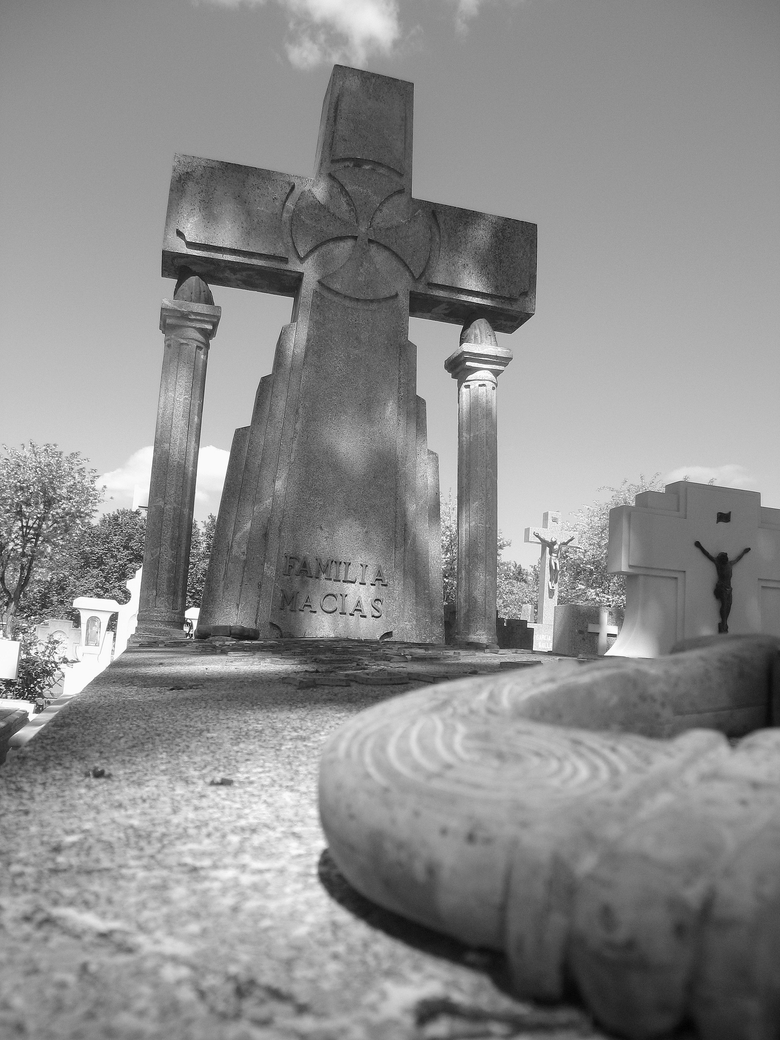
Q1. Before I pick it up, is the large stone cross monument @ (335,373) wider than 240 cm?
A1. no

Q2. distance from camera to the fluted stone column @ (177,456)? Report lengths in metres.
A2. 3.776 m

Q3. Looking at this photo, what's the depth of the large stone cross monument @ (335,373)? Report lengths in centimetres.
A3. 383.2 cm

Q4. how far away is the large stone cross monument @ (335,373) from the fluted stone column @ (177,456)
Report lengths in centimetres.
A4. 56.9 cm

